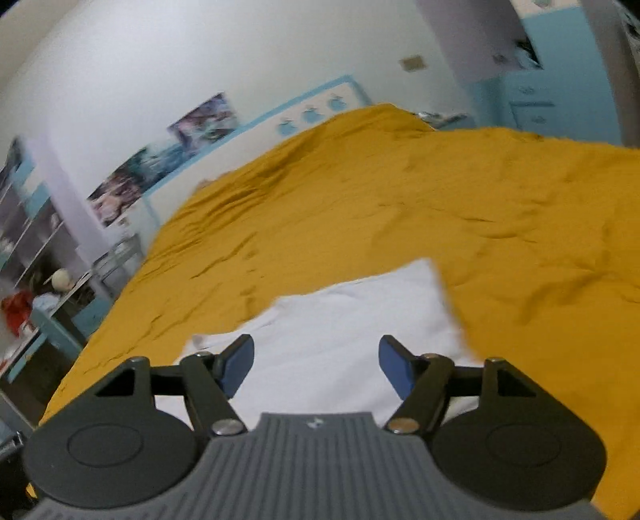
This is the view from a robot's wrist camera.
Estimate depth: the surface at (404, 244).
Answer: About 18.3 in
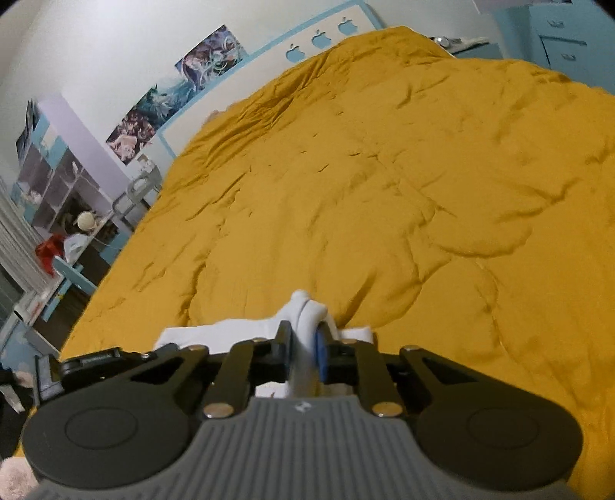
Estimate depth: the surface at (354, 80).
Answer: About 41.2 in
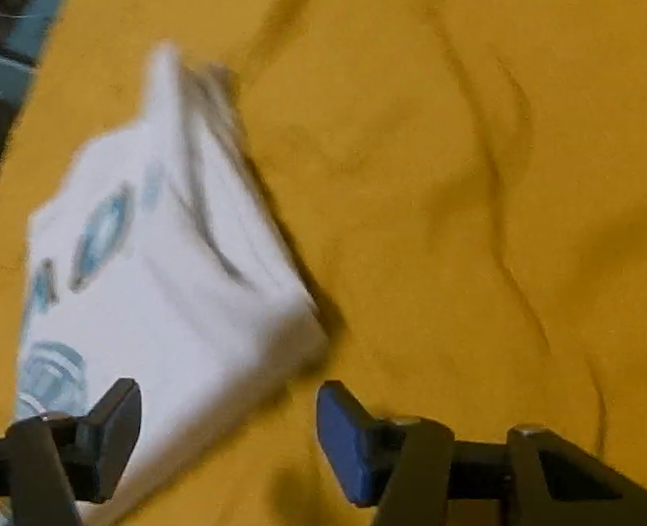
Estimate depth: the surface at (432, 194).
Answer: About 7.5 in
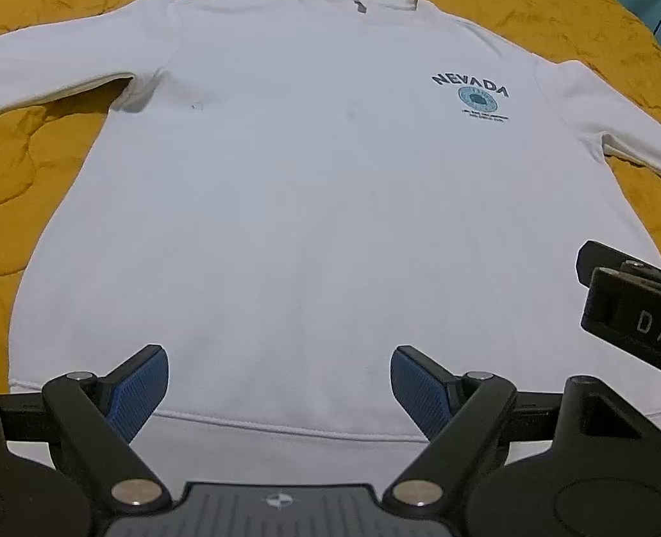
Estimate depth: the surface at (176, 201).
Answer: About 12.1 in
